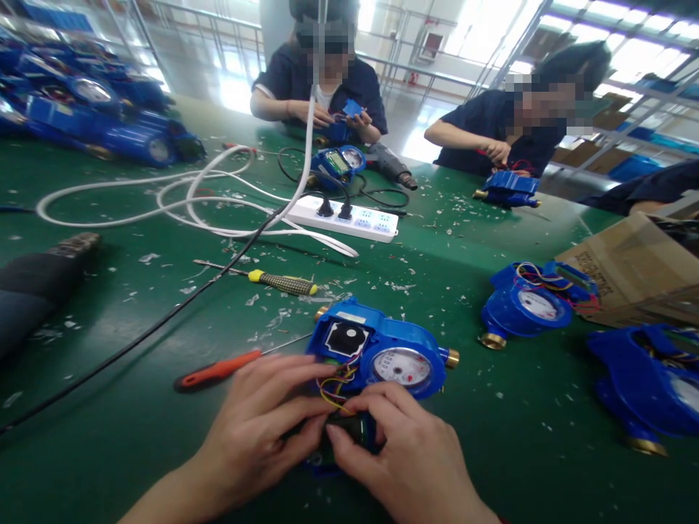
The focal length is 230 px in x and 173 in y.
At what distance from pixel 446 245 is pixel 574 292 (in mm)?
257

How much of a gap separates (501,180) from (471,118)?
14.33 inches

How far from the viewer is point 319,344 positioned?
0.25m

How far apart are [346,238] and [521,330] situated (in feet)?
1.19

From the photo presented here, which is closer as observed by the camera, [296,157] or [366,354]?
[366,354]

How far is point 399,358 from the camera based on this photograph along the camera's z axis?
9.31 inches

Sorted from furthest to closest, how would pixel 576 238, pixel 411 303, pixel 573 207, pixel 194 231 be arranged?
pixel 573 207 → pixel 576 238 → pixel 194 231 → pixel 411 303

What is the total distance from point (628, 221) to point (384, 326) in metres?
0.55

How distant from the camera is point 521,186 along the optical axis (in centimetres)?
62.5

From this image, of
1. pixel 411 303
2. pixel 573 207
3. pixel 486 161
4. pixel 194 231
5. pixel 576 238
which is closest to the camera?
pixel 411 303

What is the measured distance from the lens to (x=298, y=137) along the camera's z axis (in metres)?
0.86

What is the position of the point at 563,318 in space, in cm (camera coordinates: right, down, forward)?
(28.9, 10.1, 28.4)

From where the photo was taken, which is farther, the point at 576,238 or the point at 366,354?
the point at 576,238

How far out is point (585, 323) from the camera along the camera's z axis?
1.316 feet

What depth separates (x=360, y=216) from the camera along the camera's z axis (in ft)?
1.61

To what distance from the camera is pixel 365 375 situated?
228mm

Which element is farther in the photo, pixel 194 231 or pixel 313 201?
pixel 313 201

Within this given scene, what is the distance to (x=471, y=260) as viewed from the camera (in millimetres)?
486

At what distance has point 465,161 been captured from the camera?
967 mm

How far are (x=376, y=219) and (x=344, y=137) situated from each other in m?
0.54

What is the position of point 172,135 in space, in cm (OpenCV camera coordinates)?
(-39.5, -37.8, 52.9)

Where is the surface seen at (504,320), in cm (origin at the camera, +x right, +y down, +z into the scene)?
(22.9, 11.4, 31.7)

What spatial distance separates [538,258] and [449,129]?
0.64m
